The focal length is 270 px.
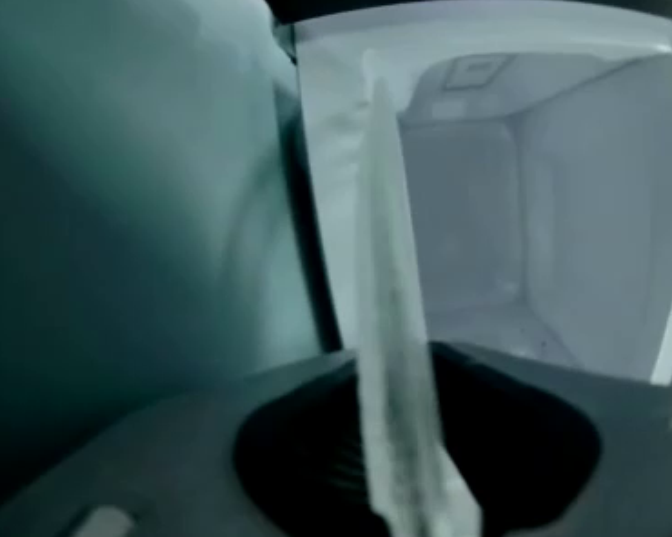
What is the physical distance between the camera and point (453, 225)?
36.4cm

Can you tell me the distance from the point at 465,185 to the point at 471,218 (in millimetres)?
49

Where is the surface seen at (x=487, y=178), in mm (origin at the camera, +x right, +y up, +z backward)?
(208, 121, -326)

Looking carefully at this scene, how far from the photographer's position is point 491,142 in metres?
0.30

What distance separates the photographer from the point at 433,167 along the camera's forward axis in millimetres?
339

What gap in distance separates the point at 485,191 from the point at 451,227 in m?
0.07

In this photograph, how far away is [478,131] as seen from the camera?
30.2 cm

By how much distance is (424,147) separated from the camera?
0.33 metres

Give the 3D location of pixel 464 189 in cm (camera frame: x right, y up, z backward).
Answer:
(17.6, 10.7, -34.0)

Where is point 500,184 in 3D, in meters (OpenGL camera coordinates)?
(0.228, 0.113, -0.324)

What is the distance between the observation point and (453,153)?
325 millimetres

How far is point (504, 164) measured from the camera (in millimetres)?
312

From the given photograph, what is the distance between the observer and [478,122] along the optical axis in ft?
0.97

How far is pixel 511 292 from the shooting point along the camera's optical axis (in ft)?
1.23
